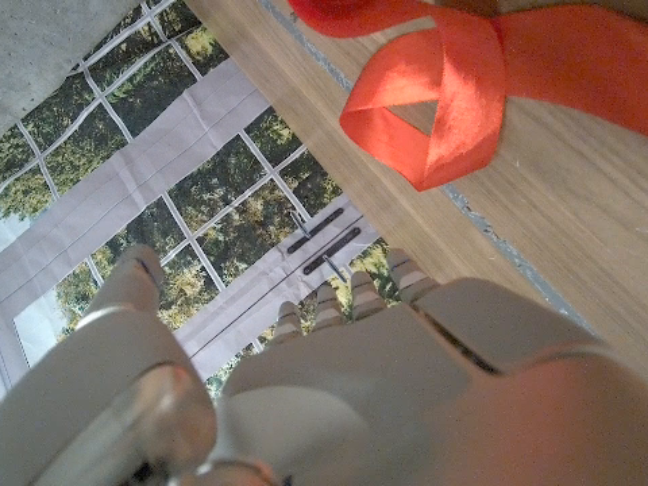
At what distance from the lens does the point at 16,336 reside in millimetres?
518

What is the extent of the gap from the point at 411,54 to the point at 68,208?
0.713 metres

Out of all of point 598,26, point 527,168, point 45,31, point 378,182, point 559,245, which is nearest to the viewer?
point 598,26

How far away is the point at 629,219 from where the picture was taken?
18.1 cm

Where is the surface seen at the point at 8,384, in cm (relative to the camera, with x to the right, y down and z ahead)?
(-62.2, 25.7, 49.6)

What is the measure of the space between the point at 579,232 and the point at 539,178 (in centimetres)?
3.9

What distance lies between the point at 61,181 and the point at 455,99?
2.535 feet

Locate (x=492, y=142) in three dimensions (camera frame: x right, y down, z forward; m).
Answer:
(0.102, -0.058, 0.210)

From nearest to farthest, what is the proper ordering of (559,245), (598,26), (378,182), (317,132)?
(598,26) < (559,245) < (378,182) < (317,132)

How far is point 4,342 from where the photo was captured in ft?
1.693

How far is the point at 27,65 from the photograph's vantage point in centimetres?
63.5

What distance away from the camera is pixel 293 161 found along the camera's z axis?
0.592 m

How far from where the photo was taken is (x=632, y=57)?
129mm

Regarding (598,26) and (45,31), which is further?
(45,31)

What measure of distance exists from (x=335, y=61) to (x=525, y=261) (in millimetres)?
237

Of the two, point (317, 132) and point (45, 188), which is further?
point (45, 188)

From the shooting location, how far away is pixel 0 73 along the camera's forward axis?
1.990 ft

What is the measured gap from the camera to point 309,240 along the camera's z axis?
0.550m

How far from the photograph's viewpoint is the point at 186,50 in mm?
647

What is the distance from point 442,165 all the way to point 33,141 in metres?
0.879

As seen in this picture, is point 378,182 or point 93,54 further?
point 93,54

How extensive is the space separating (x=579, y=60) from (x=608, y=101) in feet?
0.064

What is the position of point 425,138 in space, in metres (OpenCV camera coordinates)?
(0.082, -0.080, 0.269)
